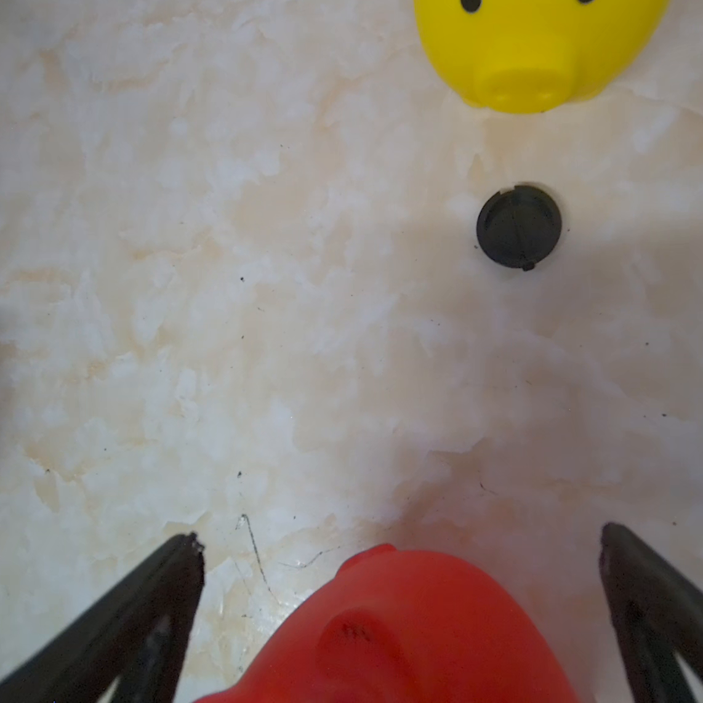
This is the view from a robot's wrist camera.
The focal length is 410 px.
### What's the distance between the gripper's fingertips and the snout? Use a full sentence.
The snout is located 15.1 cm from the end effector's fingertips.

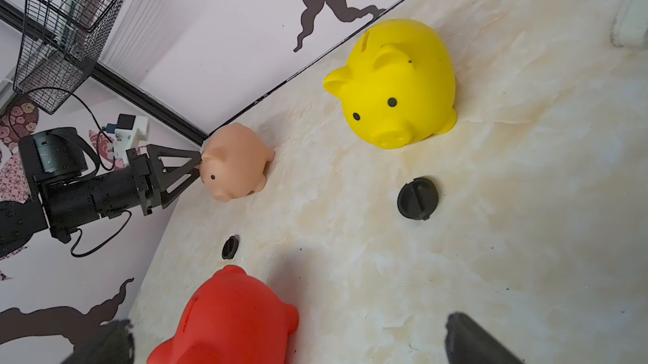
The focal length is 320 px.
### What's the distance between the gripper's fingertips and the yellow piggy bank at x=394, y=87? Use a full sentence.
The yellow piggy bank at x=394, y=87 is located 21.6 cm from the end effector's fingertips.

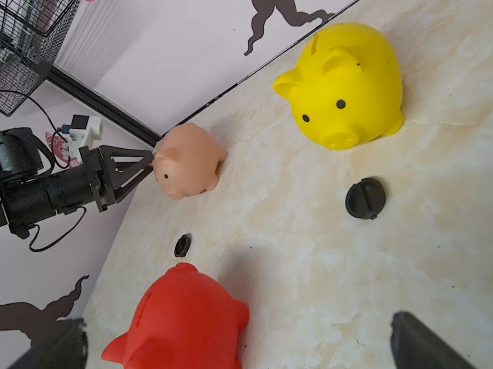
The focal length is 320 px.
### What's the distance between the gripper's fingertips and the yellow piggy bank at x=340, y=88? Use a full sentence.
The yellow piggy bank at x=340, y=88 is located 21.6 cm from the end effector's fingertips.

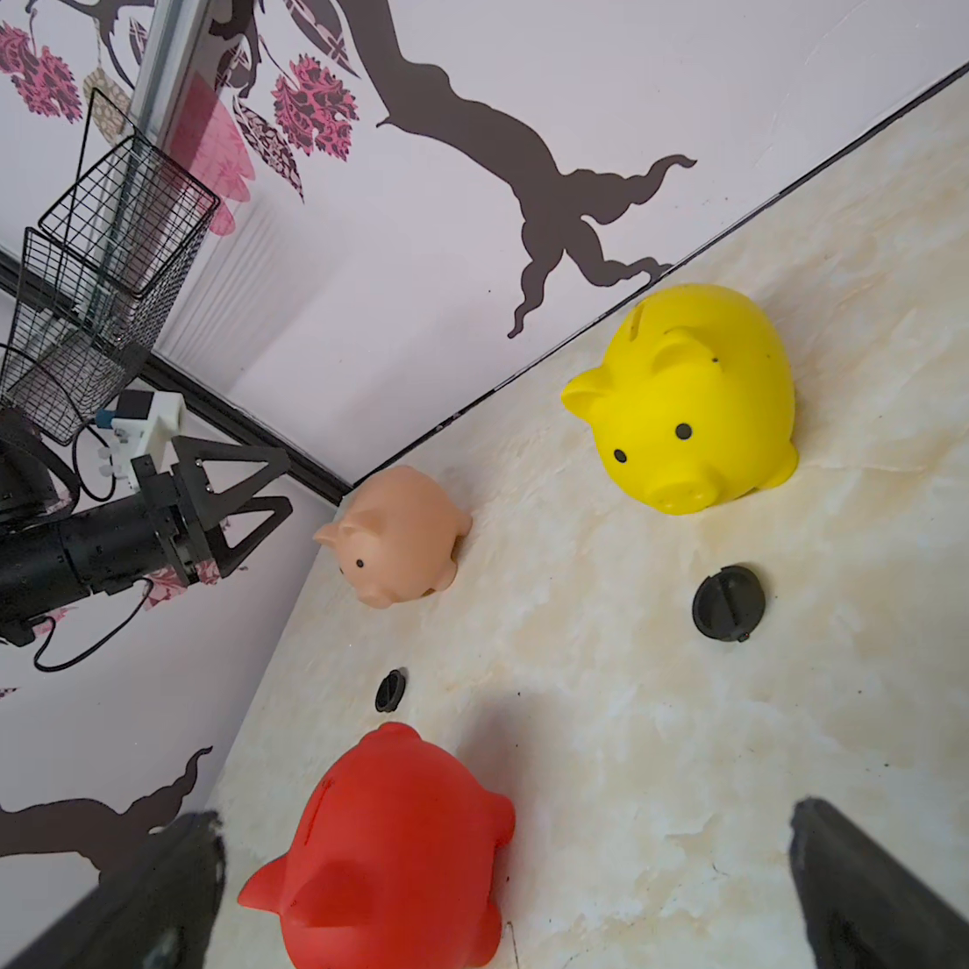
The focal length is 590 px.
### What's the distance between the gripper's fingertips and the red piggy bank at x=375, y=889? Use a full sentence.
The red piggy bank at x=375, y=889 is located 20.5 cm from the end effector's fingertips.

